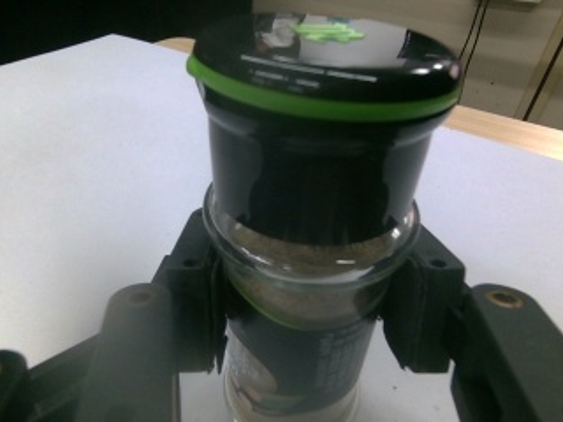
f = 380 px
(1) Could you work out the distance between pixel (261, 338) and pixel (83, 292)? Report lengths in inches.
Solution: approx. 5in
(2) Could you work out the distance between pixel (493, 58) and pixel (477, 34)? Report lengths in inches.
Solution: approx. 3in
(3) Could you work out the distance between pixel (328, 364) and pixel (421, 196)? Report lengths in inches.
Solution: approx. 6in
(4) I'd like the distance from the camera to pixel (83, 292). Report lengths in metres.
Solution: approx. 0.16m
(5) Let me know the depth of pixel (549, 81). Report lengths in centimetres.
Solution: approx. 113cm
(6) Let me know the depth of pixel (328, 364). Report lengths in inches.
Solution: approx. 3in
